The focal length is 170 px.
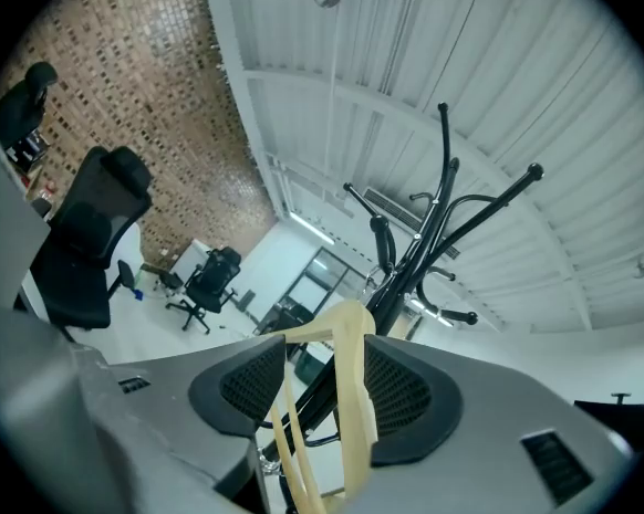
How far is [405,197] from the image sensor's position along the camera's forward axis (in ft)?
8.535

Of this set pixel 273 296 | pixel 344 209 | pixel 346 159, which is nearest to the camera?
pixel 346 159

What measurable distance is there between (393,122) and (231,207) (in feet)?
12.474

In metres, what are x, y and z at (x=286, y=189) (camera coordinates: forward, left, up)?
(4.369, 0.990, 1.849)

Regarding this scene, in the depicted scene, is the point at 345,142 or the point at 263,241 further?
the point at 263,241

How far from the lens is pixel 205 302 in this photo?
235.0 centimetres

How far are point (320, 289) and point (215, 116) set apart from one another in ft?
18.691

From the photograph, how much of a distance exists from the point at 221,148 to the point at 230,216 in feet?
5.881

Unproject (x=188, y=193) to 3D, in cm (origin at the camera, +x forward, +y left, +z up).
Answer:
(249.8, 244.4, 114.0)

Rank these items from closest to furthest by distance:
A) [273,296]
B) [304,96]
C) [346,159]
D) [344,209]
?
[304,96]
[346,159]
[344,209]
[273,296]

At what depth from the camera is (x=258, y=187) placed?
4195mm

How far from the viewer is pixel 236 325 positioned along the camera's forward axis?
12.946ft

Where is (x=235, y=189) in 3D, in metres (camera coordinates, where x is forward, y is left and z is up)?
(3.510, 2.027, 1.563)

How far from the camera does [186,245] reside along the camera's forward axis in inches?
124.17

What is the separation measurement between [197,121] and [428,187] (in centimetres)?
366.0

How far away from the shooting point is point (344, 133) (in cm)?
227.0

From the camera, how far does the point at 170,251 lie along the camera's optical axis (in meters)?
2.818

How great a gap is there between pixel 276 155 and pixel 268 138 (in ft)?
1.963

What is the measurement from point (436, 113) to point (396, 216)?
1.573m

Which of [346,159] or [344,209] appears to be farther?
[344,209]

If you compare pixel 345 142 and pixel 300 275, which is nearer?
pixel 345 142

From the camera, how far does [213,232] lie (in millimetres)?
3708

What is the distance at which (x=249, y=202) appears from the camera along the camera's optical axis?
14.071 ft
